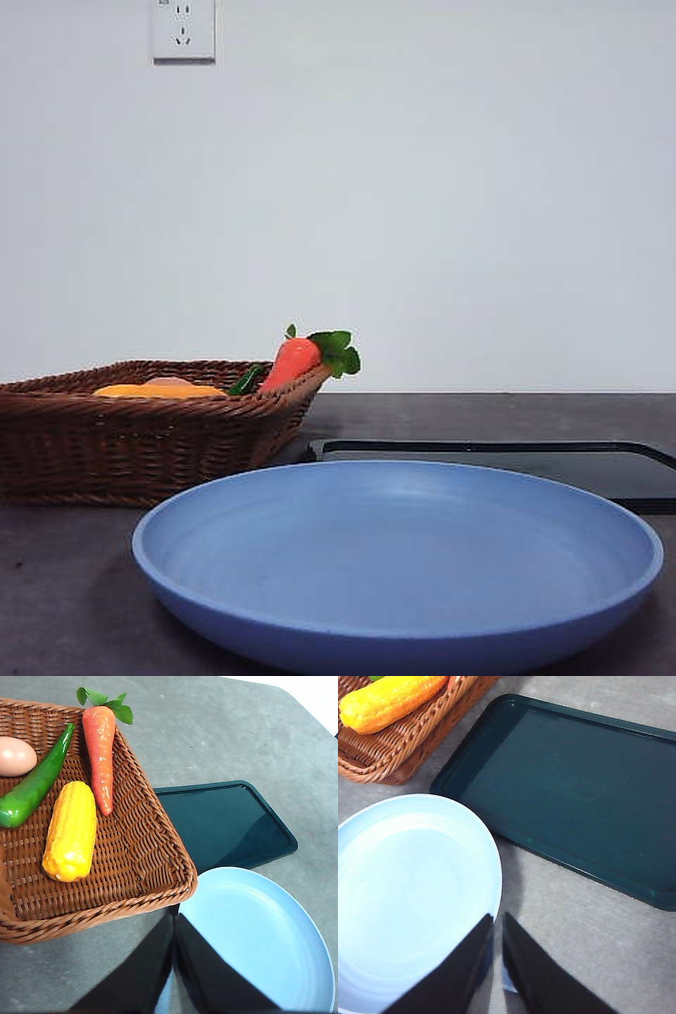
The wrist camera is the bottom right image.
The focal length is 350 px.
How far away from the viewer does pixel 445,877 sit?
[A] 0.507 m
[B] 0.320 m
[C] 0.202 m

B

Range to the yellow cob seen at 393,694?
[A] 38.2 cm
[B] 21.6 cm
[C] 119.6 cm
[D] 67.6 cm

A

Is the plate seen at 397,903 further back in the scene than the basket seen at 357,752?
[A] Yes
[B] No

B

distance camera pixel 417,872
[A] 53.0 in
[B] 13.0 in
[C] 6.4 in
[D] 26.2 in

B

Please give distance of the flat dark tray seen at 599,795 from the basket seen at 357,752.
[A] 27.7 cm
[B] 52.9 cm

A

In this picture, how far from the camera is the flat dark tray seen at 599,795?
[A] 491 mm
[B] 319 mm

B

